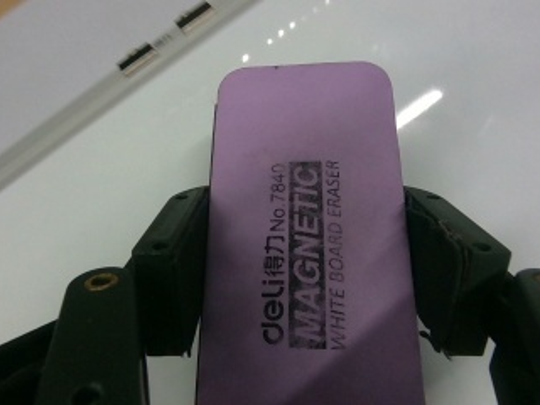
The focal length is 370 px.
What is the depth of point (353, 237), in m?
0.080
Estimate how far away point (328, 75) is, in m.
0.093
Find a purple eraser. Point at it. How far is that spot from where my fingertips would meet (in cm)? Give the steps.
Where the fingertips would meet: pixel (301, 223), depth ≈ 11.2 cm
Purple eraser: pixel (309, 321), depth ≈ 7.5 cm
Forward = object depth - fingertip depth = 7.5 - 11.2 = -3.7 cm
Right of the fingertips ≈ -0.2 cm
Down from the fingertips ≈ 1.8 cm
Total distance = √(forward² + right² + down²) = √((-3.7)² + (-0.2)² + 1.8²) = 4.1 cm
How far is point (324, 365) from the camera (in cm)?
7.2
